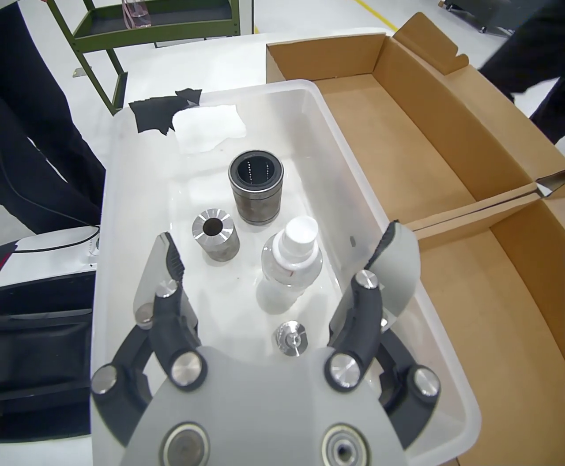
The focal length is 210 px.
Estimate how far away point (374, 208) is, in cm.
14.9
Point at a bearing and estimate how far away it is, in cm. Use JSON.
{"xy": [256, 186], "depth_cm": 18.7}
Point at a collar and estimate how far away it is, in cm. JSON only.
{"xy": [216, 234], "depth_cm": 19.4}
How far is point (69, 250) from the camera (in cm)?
45.5
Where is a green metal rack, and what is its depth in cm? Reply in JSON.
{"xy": [159, 27], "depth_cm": 74.8}
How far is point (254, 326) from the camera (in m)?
0.20
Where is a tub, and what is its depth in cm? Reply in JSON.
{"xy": [337, 133], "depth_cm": 17.9}
